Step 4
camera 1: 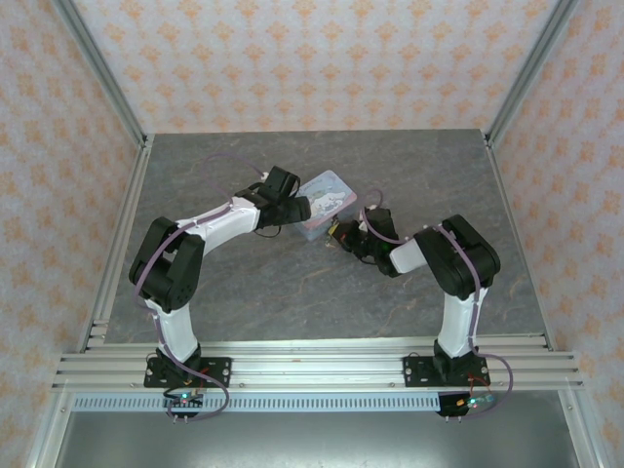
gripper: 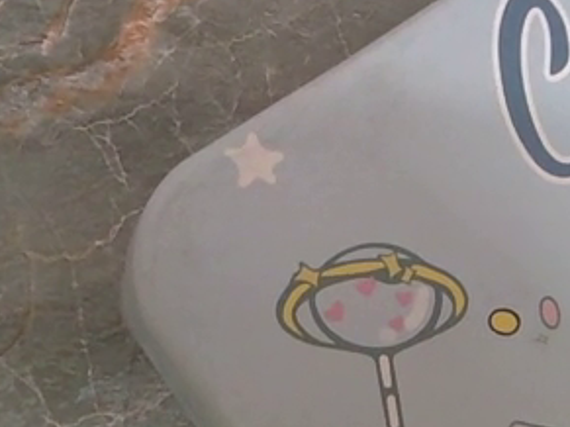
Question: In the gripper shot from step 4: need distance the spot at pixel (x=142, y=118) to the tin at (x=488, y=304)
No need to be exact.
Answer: 4in

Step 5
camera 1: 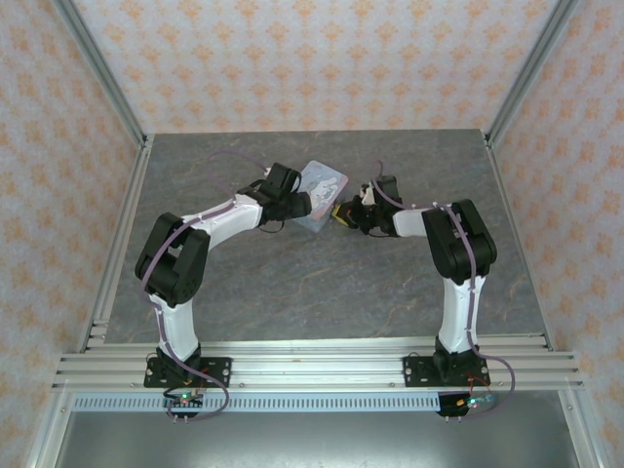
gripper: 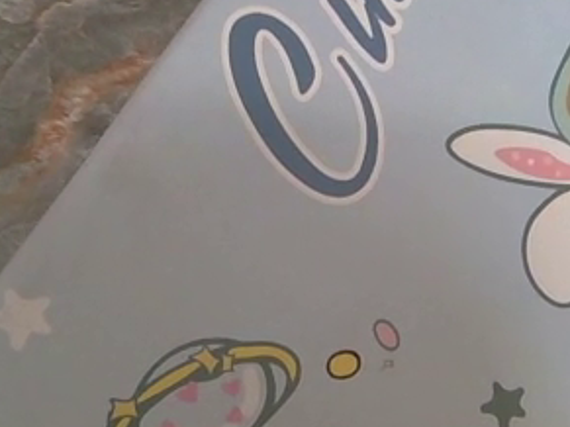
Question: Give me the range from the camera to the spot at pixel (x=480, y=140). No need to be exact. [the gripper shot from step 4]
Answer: 4in

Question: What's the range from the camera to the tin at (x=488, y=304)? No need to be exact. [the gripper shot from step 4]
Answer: 4in

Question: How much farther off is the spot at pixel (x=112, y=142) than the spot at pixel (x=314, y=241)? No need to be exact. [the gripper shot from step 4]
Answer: 3in

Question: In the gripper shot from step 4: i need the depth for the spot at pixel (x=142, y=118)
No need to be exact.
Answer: 6in

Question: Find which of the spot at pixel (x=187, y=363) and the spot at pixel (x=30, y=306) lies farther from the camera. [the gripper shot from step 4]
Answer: the spot at pixel (x=30, y=306)

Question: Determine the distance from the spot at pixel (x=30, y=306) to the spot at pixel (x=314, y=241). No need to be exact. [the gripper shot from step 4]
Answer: 3in

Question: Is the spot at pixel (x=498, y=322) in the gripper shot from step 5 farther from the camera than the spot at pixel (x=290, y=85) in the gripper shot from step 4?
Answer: no

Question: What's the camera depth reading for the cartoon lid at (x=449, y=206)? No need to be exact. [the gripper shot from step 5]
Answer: 4in

